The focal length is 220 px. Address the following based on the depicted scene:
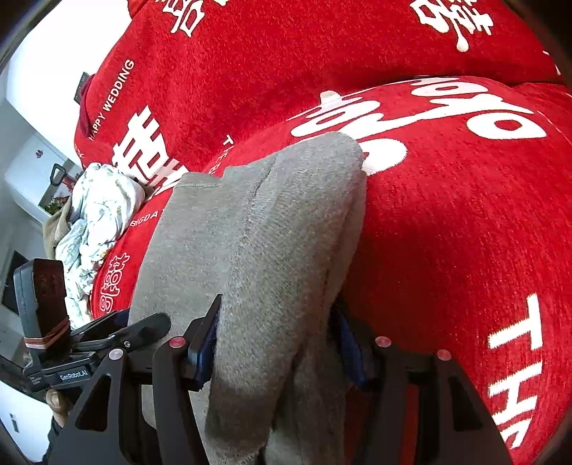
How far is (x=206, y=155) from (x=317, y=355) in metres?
0.56

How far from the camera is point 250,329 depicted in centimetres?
8.1

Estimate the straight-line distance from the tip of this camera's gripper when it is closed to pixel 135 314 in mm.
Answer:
142

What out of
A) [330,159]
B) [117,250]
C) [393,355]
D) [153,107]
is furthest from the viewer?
[117,250]

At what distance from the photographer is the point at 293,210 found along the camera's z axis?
0.10 metres

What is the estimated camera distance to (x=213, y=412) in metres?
0.07

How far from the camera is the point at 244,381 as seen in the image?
7.2 centimetres

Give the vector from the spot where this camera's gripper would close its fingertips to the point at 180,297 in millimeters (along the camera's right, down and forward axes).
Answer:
(-79, 5, 26)

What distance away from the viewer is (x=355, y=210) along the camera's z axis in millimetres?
114

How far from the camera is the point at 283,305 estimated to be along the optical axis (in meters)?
0.08

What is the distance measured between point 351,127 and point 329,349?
24.6 cm

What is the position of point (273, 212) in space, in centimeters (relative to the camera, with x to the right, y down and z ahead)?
(-0.3, -1.5, 10.2)

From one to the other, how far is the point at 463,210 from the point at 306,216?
0.11m

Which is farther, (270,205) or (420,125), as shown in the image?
(420,125)

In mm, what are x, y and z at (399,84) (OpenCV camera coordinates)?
(203, -272, 259)

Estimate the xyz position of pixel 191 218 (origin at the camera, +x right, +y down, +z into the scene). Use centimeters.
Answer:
(-8.7, -2.6, 20.1)

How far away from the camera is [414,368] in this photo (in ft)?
0.20

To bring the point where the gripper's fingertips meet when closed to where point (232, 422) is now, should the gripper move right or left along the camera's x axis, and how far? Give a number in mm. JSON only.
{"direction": "left", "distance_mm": 21}

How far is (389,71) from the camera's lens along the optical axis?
250 millimetres

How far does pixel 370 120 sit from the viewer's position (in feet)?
0.73

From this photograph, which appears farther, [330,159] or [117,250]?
[117,250]

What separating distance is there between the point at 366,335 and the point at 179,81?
584mm

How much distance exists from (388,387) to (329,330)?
0.146 feet

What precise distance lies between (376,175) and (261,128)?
35.0 cm

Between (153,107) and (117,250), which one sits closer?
(153,107)

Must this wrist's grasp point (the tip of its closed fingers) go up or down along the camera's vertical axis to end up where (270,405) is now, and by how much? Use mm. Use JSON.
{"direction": "down", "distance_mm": 28}

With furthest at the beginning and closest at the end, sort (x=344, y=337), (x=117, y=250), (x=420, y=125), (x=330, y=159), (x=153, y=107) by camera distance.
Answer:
(x=117, y=250) → (x=153, y=107) → (x=420, y=125) → (x=330, y=159) → (x=344, y=337)
